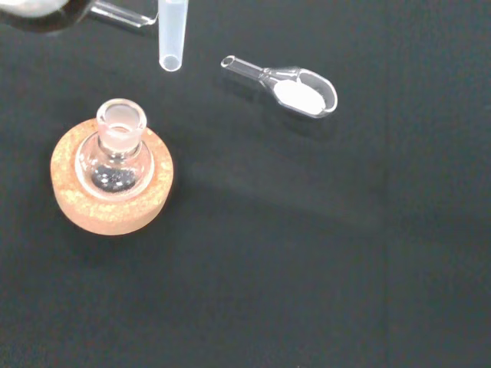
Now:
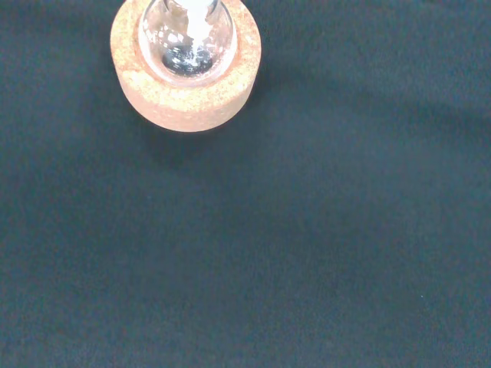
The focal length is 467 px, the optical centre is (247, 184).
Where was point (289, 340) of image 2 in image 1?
out of view
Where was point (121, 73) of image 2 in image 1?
[58, 191]
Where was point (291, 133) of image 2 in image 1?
[197, 235]
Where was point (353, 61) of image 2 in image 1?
[247, 178]
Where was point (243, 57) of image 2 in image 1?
[159, 179]
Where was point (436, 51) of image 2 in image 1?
[309, 171]
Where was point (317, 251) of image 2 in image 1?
[216, 333]
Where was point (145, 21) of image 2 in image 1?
[81, 154]
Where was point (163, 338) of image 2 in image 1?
out of view
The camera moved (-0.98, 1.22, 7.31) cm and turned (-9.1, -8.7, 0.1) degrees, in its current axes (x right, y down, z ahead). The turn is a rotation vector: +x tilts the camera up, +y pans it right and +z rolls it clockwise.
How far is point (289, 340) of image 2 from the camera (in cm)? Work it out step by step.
In image 1: out of view, so can't triangulate
Estimated depth ≈ 24.7 cm
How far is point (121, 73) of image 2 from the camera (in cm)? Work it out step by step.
In image 1: (58, 191)
Lens distortion: small
Without the rotation = (58, 191) rotated by (9.1, 8.7, -0.1) degrees = (135, 118)
Disparity in y = 118 - 73 = 45 px
Pixels from centre = 118 - 184 = -66 px
Depth = (focal length * move down - pixels from centre * move ahead) / disparity = (467 * 1.22 - (-66) * 7.31) / 45 = (569.74 - (-482.46)) / 45 = 1052.2 / 45 = 23.4 cm
